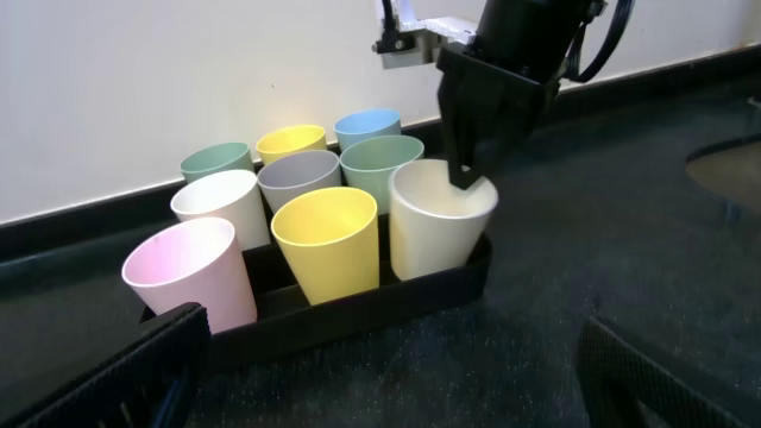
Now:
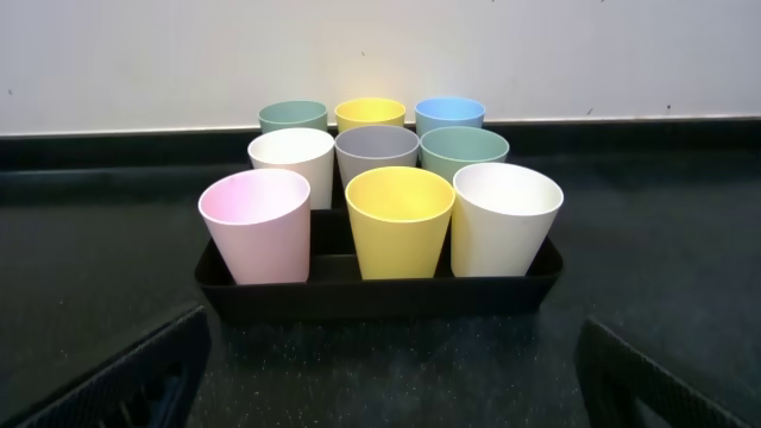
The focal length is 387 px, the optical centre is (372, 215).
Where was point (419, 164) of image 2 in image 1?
[344, 182]
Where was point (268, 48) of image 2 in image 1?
[176, 99]
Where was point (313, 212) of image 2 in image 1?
[245, 252]
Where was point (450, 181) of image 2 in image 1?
[372, 192]
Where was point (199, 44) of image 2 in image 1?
[104, 109]
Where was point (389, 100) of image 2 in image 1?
[307, 125]
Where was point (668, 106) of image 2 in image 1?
hidden
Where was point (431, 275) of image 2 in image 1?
[376, 285]
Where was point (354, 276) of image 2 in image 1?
[302, 304]
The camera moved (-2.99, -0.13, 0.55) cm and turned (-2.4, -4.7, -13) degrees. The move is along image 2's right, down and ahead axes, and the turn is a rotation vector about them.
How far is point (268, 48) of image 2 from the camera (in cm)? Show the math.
Match in image 1: (176, 99)
Lens distortion: small
Without the rotation = (176, 99) rotated by (2.4, 4.7, 13) degrees = (243, 48)
Disparity in x = 243 - 268 = -25 px
Pixels from centre = 243 - 372 = -129 px
Depth = (focal length × move right - pixels from centre × move ahead) / disparity = (387 × (-2.99) - (-129) × 0.55) / (-25) = (-1157.13 - (-70.95)) / (-25) = -1086.18 / (-25) = 43.4 cm
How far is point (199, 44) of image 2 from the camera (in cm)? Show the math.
Match in image 1: (104, 109)
Lens distortion: small
Without the rotation = (104, 109) rotated by (2.4, 4.7, 13) degrees = (175, 45)
Disparity in x = 175 - 199 = -24 px
Pixels from centre = 175 - 372 = -197 px
Depth = (focal length × move right - pixels from centre × move ahead) / disparity = (387 × (-2.99) - (-197) × 0.55) / (-24) = (-1157.13 - (-108.35)) / (-24) = -1048.78 / (-24) = 43.7 cm
